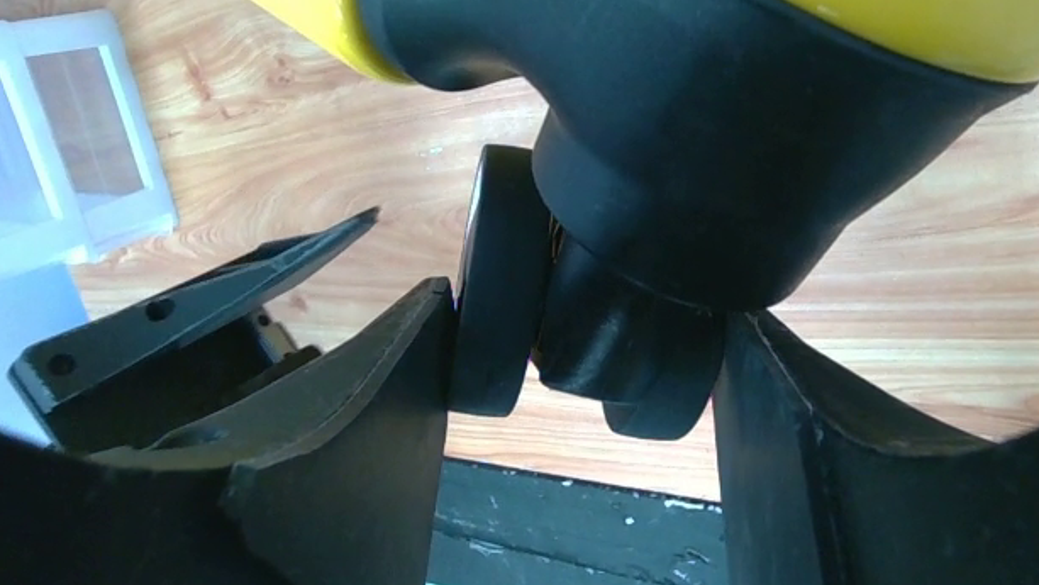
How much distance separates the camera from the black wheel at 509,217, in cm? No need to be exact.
13cm from the camera.
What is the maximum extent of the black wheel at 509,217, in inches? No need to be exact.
It's about 2in long.
